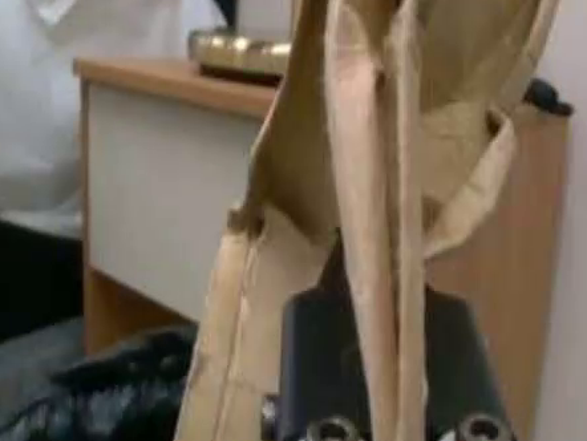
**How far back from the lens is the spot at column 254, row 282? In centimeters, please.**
Close to 14.6 cm.

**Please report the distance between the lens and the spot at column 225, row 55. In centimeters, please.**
The spot at column 225, row 55 sits about 57.7 cm away.

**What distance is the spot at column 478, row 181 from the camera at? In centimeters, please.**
It's about 13.4 cm away.

